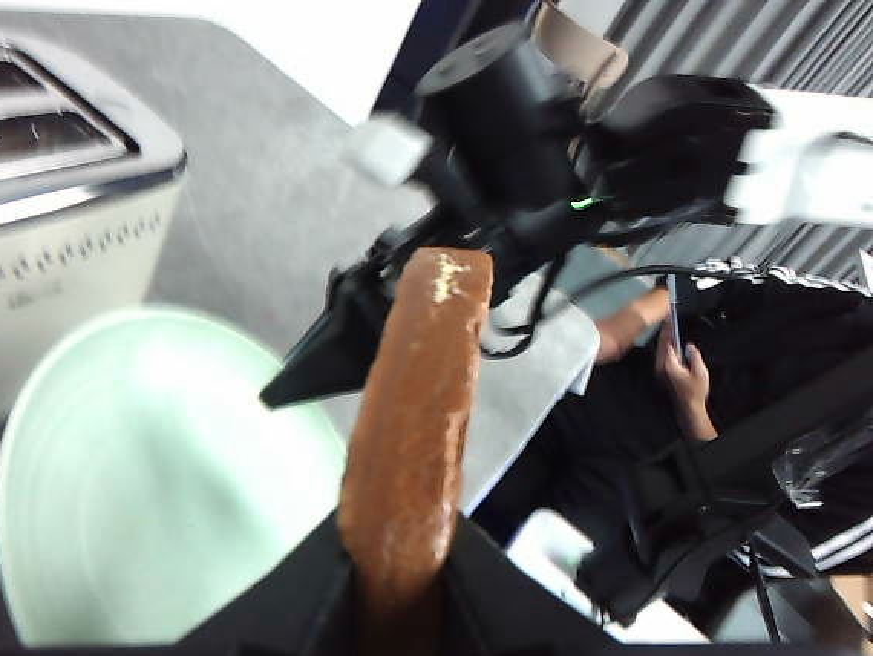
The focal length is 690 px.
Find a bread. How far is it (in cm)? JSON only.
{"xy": [414, 383], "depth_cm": 10.2}
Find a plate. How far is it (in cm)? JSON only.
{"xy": [140, 475], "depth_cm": 33.8}
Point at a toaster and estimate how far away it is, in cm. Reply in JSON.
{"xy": [16, 247], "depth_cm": 32.8}
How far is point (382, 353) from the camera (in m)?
0.110
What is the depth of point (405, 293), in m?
0.118
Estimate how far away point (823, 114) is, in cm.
30.6
